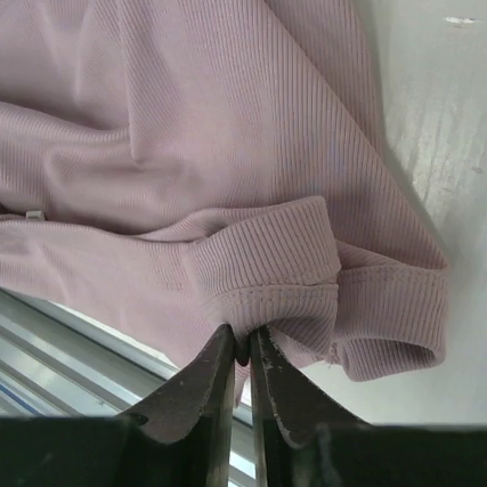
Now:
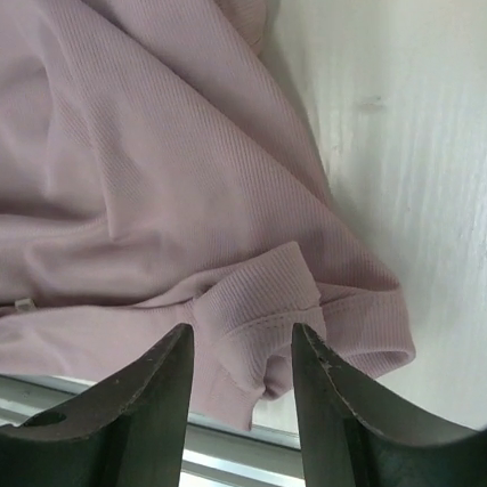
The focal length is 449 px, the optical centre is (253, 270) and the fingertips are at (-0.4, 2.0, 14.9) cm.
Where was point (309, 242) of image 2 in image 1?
[346, 192]
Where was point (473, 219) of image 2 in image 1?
out of view
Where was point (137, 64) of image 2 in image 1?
out of view
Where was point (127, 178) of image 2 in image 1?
[155, 85]
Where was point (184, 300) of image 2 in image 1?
[189, 239]
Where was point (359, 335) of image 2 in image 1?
[383, 317]
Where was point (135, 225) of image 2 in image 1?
[158, 145]
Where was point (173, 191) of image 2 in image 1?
[203, 107]
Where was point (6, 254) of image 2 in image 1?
[24, 156]
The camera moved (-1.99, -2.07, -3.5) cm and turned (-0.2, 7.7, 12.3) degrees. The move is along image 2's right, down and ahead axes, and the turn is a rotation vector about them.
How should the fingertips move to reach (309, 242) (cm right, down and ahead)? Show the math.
Match in image 1: (346, 192)
Lens distortion: small
With the camera's turn undone = (346, 192) rotated by (0.2, -7.7, -12.3) degrees = (266, 180)
Parallax in y = 180 - 242 = -62 px
Pixels from centre = 180 - 270 = -90 px
Depth = (focal length * move down - pixels from centre * move ahead) / parallax = (449 * (-2.07) - (-90) * (-3.5)) / (-62) = (-929.43 - 315) / (-62) = -1244.43 / (-62) = 20.1 cm
Right of the camera = (x - centre x) * depth / focal length = (309 - 253) * 20.1 / 449 = 2.5 cm
Down from the camera = (y - centre y) * depth / focal length = (242 - 270) * 20.1 / 449 = -1.3 cm
From the fingertips = (right, down, depth) - fingertips = (2.5, -1.3, 20.1) - (-0.4, 2.0, 14.9) = (2.9, -3.3, 5.2) cm
Between the fingers? no
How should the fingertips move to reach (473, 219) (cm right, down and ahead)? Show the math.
Match in image 1: out of view, so can't triangulate
Depth: about 18.2 cm
Right of the camera = (x - centre x) * depth / focal length = (473 - 253) * 18.2 / 449 = 8.9 cm
Down from the camera = (y - centre y) * depth / focal length = (219 - 270) * 18.2 / 449 = -2.1 cm
From the fingertips = (right, down, depth) - fingertips = (8.9, -2.1, 18.2) - (-0.4, 2.0, 14.9) = (9.3, -4.1, 3.3) cm
Between the fingers? no
